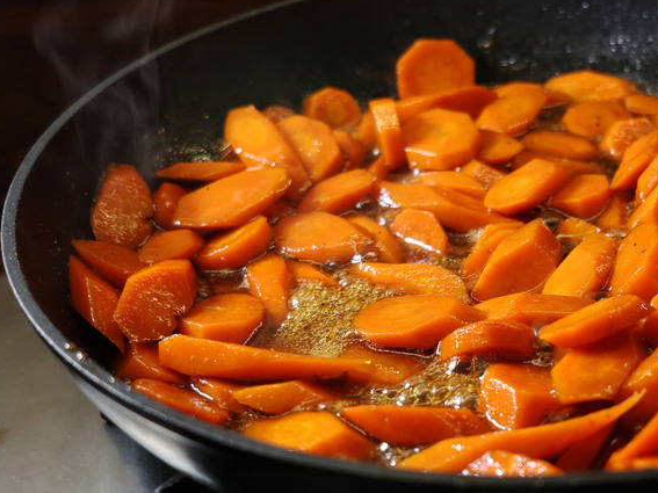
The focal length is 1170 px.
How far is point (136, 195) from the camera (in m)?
0.45
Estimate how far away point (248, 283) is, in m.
0.42
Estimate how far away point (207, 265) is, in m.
0.43
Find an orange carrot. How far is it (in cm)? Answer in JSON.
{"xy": [413, 422], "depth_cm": 33.6}
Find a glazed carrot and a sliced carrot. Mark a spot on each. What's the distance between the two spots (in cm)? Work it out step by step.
Glazed carrot: pixel (514, 441), depth ~ 31.8 cm
Sliced carrot: pixel (246, 362), depth ~ 35.9 cm
Gap in the image plane ~ 8.1 cm
Depth gap = 35.9 - 31.8 = 4.1 cm
Total distance = sqrt(gap in the image plane**2 + depth gap**2) = sqrt(8.1**2 + 4.1**2) = 9.1 cm
